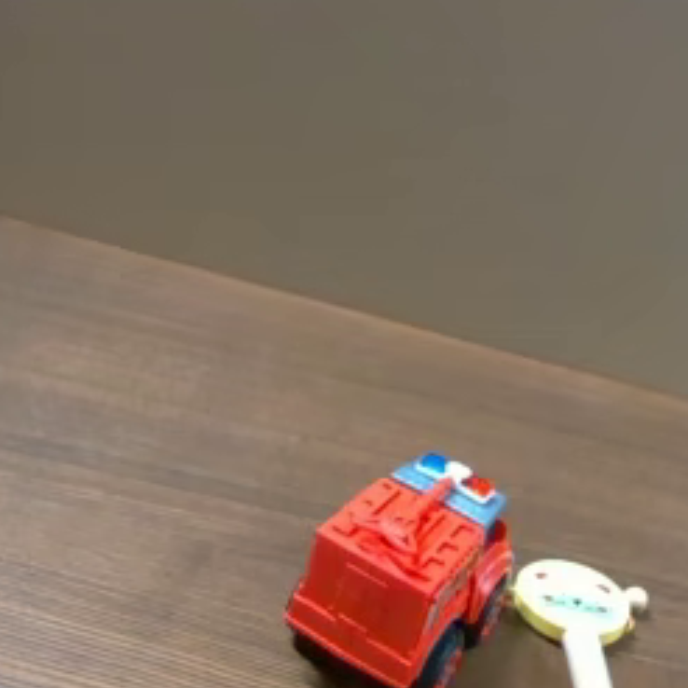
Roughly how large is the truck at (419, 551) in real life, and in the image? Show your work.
True size ≈ 8.5 cm
Edge pixels: (356, 671), (465, 466)
Apparent size = √((465 - 356)² + (671 - 466)²) = 232 px
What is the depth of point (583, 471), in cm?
51.0
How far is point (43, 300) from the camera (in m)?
0.539
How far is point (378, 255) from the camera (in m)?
0.610
